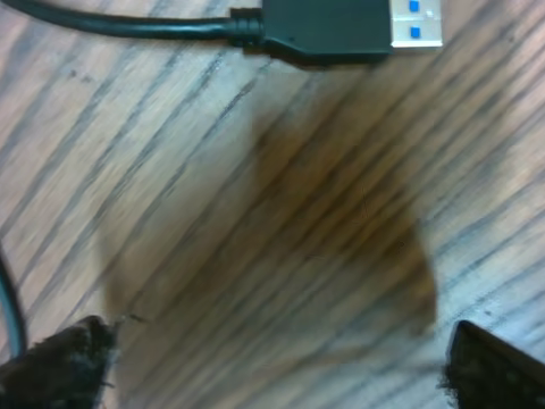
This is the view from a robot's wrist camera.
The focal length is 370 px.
At which pixel can you see the USB plug, and how far away, in cm?
(351, 23), 8.6cm

is the surface at (162, 366) closer than 20cm to the camera
Yes

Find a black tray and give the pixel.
Not visible

What is the distance between the camera and the surface at (194, 223)? In cm, please. Number only.
10.6

